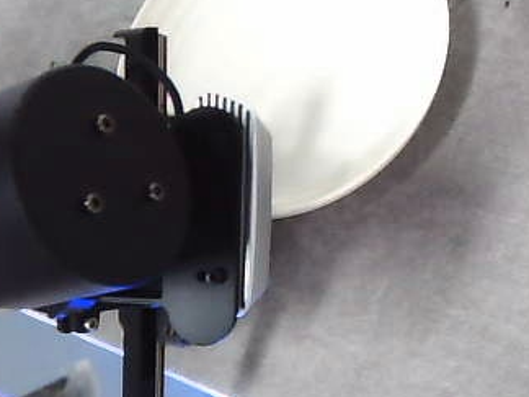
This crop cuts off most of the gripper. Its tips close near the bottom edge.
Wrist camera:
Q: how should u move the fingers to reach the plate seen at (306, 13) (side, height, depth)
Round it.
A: 3 cm left, 4 cm up and 35 cm forward
